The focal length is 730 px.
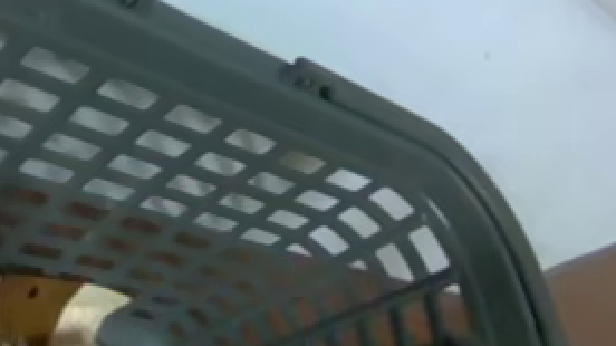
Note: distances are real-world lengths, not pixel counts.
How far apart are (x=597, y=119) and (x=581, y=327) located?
1.076 feet

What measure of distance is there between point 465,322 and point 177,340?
198 millimetres

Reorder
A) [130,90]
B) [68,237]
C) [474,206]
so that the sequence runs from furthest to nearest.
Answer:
1. [474,206]
2. [68,237]
3. [130,90]

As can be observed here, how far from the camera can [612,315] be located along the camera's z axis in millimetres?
851

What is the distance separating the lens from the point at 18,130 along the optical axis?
0.986ft

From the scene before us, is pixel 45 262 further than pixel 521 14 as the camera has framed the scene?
No

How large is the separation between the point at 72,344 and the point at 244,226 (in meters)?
0.13

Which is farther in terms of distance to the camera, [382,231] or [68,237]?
[382,231]

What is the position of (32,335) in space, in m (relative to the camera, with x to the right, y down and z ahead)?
(-0.162, 0.097, 0.411)

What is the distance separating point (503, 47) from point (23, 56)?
34.4 cm

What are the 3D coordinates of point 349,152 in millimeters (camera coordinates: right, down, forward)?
(19, -10, 373)

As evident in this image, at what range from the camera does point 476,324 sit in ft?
1.34

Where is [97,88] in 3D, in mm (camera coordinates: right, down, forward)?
(-87, -35, 288)

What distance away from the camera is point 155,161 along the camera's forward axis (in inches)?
13.54

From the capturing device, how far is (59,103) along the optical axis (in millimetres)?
292

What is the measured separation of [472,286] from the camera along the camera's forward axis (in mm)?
416

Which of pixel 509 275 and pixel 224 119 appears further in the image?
pixel 509 275

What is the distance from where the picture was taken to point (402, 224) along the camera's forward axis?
16.95 inches

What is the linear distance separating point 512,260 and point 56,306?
10.08 inches

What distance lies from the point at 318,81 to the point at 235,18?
4.36 inches

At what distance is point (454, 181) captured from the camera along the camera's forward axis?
41.2cm

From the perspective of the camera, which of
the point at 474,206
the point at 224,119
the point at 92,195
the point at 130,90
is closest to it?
the point at 130,90

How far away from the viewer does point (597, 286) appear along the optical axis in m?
0.87
